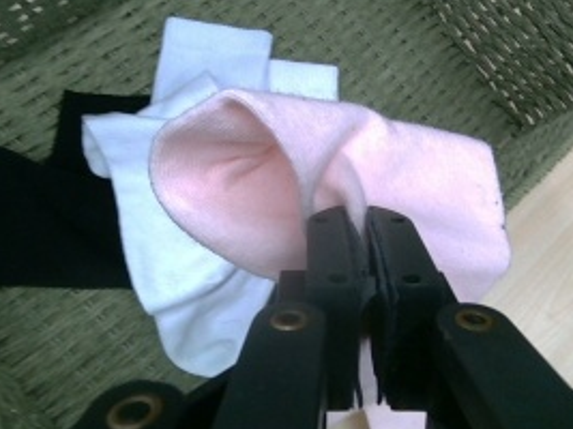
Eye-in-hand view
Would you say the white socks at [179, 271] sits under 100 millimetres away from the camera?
nope
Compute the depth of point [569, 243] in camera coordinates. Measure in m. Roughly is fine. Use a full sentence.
Point [569, 243] has a depth from the camera of 0.36 metres.
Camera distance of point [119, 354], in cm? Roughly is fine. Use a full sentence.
Relative to the camera, point [119, 354] sits at a depth of 29 centimetres.
